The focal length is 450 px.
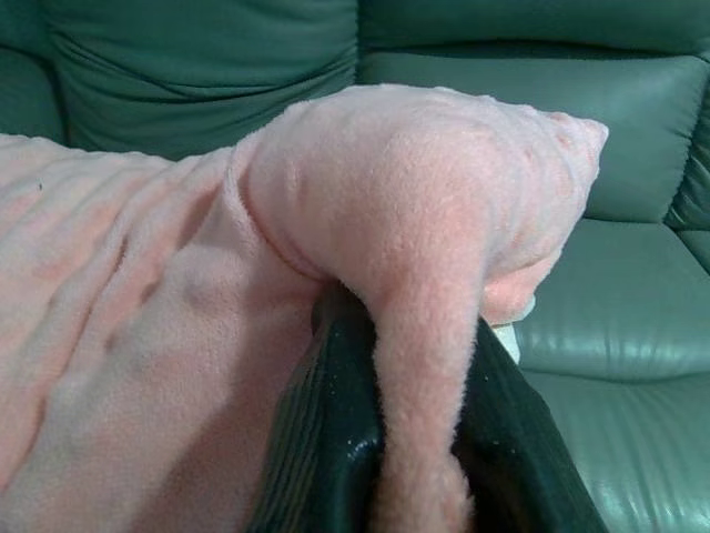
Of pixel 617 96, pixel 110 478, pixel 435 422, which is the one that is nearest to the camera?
pixel 435 422

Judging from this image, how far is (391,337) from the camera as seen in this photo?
6.2 centimetres

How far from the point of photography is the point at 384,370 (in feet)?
0.20

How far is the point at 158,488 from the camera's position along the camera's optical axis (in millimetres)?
87

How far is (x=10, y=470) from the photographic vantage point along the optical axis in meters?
0.10

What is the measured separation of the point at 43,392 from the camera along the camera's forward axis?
10.8 centimetres

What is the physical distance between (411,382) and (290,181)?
0.05m

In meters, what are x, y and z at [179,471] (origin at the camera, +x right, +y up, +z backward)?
(-0.035, -0.040, -0.087)

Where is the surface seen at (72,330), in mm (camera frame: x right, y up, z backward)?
(-76, -18, -119)

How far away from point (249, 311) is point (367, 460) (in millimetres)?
52

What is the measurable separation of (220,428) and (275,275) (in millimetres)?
33

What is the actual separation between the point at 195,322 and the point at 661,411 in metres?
0.54

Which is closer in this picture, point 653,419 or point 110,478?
point 110,478

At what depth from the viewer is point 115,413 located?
0.308 feet

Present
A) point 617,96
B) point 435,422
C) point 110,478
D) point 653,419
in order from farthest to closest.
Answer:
point 617,96 → point 653,419 → point 110,478 → point 435,422

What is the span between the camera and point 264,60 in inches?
27.18

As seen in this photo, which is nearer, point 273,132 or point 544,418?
point 544,418

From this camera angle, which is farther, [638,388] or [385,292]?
[638,388]

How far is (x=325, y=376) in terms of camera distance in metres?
0.06

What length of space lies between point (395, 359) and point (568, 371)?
548 mm

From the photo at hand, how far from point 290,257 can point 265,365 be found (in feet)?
0.08

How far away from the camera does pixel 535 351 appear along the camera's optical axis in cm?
55.1

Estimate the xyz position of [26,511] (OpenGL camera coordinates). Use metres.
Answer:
(-0.066, -0.049, -0.089)
